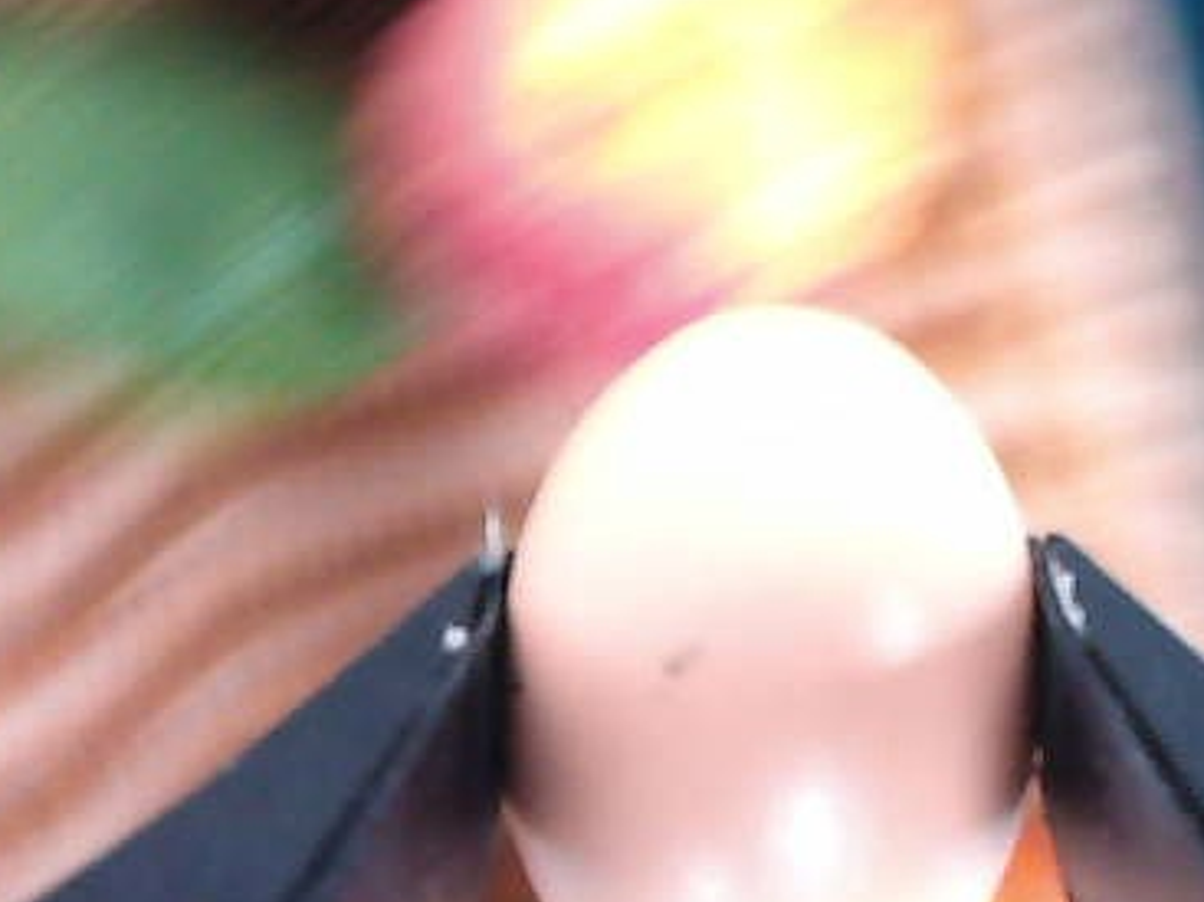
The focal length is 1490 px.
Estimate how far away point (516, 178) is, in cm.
20.0
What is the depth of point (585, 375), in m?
0.233
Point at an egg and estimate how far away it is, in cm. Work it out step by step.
Location: (775, 578)
Opposite edges: (512, 661), (1027, 668)
Apparent size = sqrt((1027 - 512)^2 + (668 - 661)^2) = 515 px
Real size: about 3.9 cm
Distance = focal length * real size / apparent size = 1490 * 3.9 / 515 = 11.3 cm
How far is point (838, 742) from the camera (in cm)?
10.6
